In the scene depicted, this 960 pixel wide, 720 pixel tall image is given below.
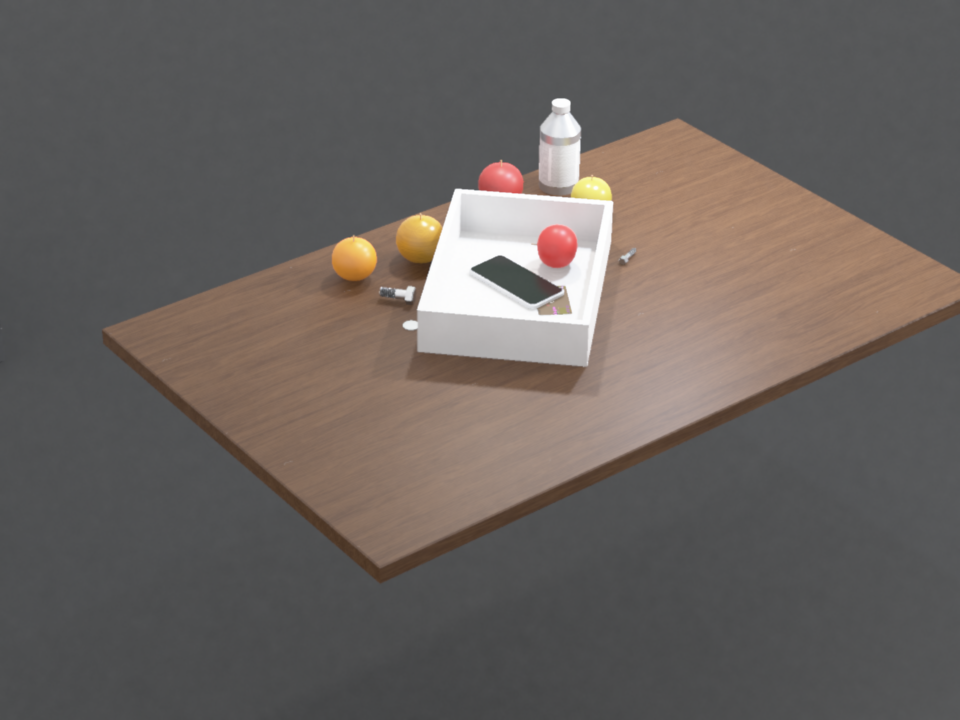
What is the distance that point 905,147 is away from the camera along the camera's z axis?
19.169ft

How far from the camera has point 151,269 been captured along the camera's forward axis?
5.29 meters

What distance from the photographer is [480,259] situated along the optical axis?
3679 mm

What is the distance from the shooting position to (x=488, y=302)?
11.706ft

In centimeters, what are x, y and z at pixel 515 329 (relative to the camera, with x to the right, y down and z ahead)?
(5.3, -4.6, 340.5)

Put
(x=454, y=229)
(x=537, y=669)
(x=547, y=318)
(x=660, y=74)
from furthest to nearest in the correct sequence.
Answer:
(x=660, y=74)
(x=537, y=669)
(x=454, y=229)
(x=547, y=318)

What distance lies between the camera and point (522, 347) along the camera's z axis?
342.1cm

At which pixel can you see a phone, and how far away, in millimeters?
[516,281], 3605 millimeters

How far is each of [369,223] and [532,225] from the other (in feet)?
5.88

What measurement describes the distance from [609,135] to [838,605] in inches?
76.28

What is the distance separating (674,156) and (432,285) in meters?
0.70

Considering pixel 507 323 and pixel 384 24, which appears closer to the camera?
pixel 507 323

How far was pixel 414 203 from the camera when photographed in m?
5.57

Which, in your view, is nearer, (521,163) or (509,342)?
(509,342)

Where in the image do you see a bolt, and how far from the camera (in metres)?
[400,294], 3.559 metres

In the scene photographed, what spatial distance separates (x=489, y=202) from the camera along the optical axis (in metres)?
3.72

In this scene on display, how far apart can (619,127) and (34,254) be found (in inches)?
61.88

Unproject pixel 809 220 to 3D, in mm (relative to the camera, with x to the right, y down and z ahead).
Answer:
(554, -235, 3803)

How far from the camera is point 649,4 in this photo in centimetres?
656.7
